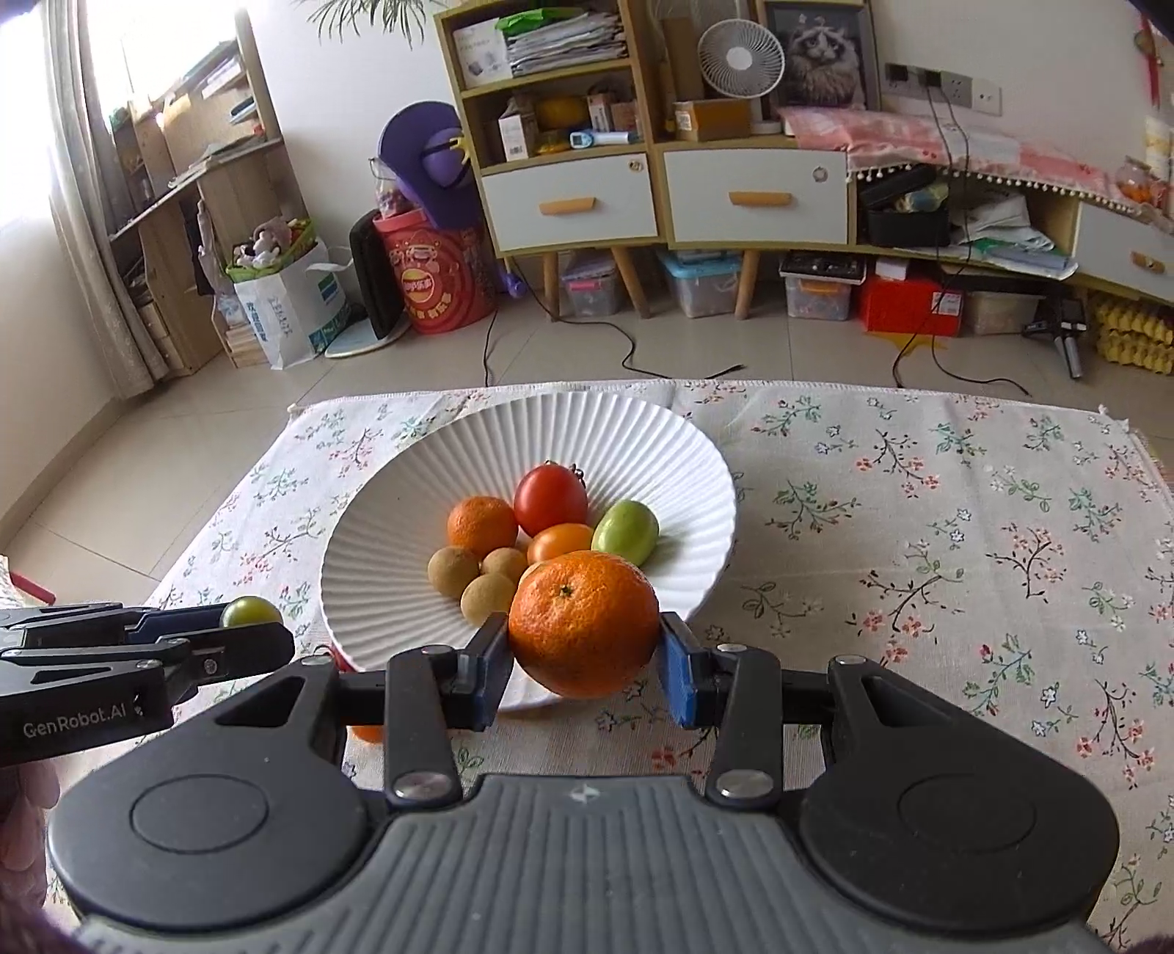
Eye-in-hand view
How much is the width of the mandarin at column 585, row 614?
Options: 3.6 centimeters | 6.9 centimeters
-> 3.6 centimeters
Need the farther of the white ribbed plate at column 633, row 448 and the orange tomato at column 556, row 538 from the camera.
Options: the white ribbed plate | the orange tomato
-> the white ribbed plate
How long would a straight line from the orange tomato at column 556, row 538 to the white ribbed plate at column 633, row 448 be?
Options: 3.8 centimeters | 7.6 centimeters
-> 7.6 centimeters
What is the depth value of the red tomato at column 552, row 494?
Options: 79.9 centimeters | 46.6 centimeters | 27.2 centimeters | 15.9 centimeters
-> 27.2 centimeters
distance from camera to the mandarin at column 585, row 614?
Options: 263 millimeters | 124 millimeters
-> 124 millimeters
